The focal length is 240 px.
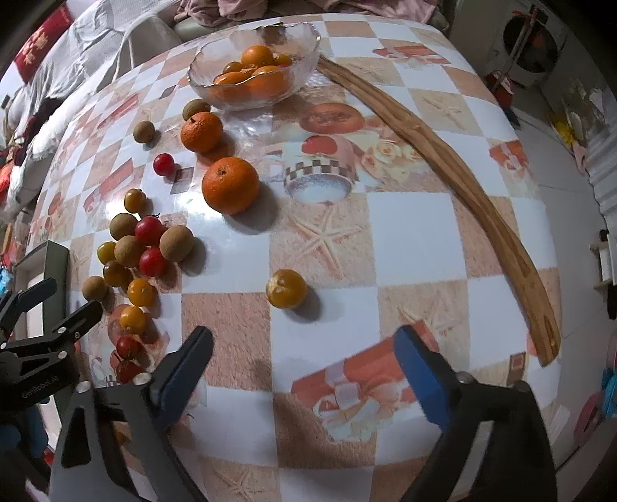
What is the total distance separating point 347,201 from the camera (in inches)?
6.01

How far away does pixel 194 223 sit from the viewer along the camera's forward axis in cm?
16.3

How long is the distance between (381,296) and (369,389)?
59 millimetres

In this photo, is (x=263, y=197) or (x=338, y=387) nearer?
(x=338, y=387)

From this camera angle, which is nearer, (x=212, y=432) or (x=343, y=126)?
(x=212, y=432)

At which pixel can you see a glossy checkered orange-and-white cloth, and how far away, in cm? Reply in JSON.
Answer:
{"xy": [405, 216], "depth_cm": 14.6}

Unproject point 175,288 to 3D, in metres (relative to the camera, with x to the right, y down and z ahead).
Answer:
(-0.092, 0.018, 0.154)

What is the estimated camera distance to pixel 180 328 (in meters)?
0.148

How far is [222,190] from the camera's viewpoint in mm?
133

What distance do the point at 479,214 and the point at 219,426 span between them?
236mm

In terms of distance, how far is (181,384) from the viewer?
7.1cm

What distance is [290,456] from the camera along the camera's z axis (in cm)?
12.1

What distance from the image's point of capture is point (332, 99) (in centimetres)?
17.4

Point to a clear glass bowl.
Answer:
(304, 33)

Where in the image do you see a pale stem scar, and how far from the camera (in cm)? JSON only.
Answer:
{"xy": [277, 287], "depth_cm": 12.7}

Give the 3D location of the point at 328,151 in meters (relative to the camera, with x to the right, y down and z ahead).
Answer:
(0.019, -0.083, 0.162)

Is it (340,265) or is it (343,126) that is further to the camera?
(343,126)

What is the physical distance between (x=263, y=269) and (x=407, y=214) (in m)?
0.103

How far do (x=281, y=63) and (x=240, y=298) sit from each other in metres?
0.225

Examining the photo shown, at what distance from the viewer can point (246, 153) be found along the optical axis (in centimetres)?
17.0
